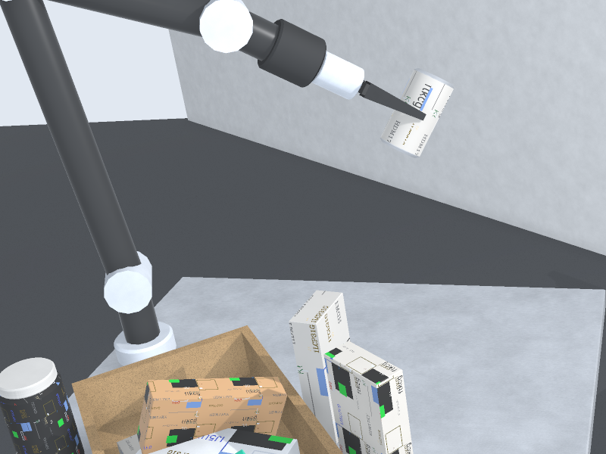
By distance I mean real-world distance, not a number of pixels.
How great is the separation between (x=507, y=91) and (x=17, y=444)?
9.167ft

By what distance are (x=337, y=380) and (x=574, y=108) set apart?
8.339 feet

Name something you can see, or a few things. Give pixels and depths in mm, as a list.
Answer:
- can [424,100]: 1318 mm

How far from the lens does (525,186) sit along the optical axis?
366.0 cm

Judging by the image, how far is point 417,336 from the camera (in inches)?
53.53

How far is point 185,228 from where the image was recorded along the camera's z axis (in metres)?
4.322

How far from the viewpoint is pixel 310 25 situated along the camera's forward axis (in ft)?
14.721

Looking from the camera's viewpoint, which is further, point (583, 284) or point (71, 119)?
point (583, 284)

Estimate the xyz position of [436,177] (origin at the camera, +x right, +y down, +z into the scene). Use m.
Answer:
(0.610, -0.226, 4.105)

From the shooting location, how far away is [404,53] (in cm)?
397.7

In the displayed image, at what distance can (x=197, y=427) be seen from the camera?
1.090 meters

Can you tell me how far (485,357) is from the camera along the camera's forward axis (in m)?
1.280

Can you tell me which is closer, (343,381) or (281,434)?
(343,381)

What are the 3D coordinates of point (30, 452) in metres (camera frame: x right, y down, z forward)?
(-0.347, 0.287, 1.146)

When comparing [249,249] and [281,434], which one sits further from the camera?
[249,249]

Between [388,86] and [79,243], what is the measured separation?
5.464 feet

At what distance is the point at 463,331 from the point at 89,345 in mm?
2340

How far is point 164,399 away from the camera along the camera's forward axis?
1.051 meters
